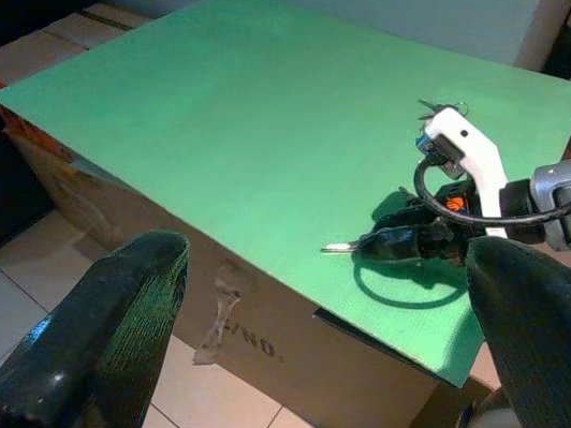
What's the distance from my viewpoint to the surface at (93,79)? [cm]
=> 55 centimetres
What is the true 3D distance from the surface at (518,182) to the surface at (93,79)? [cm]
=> 50 centimetres
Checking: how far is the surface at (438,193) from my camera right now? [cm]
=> 32 centimetres
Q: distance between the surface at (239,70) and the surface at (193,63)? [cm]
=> 6 centimetres
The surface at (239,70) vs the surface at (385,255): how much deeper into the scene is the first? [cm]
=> 22 centimetres
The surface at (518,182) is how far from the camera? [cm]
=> 29 centimetres
